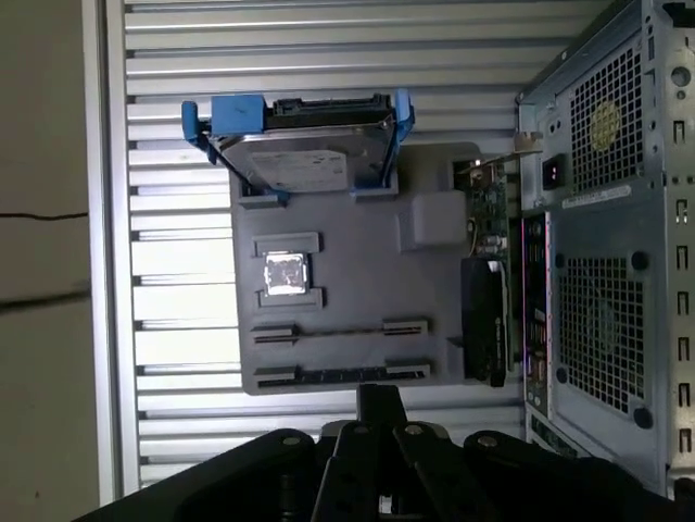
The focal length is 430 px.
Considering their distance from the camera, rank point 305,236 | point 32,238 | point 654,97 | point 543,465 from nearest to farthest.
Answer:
point 543,465 → point 654,97 → point 305,236 → point 32,238

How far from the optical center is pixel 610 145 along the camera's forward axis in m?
0.266

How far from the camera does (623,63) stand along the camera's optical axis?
0.819 ft

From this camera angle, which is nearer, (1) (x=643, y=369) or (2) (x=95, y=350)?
(1) (x=643, y=369)

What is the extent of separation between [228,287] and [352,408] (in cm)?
15.0

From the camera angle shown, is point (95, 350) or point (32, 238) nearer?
point (95, 350)

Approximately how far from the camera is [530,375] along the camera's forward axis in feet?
1.155

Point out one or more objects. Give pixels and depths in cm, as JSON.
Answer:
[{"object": "ram", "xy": [342, 374], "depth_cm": 36.4}, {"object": "upright expansion card", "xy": [487, 284], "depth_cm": 30.0}, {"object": "blue-framed hard drive", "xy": [299, 151], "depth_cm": 24.6}, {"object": "silver processor chip", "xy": [285, 272], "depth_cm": 35.3}]

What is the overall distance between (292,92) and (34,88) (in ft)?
3.840

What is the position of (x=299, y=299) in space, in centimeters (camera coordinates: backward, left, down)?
(-35.7, 4.1, 2.8)

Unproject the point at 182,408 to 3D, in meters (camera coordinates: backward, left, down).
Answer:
(-0.371, 0.144, 0.124)

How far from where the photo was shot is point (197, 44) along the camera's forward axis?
37.0cm

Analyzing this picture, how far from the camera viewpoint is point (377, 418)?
0.417ft

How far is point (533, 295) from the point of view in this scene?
343 mm

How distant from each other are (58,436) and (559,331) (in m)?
1.355

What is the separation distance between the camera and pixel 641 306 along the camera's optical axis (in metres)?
0.222

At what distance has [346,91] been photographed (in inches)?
14.63

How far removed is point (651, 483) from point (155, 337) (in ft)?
1.178
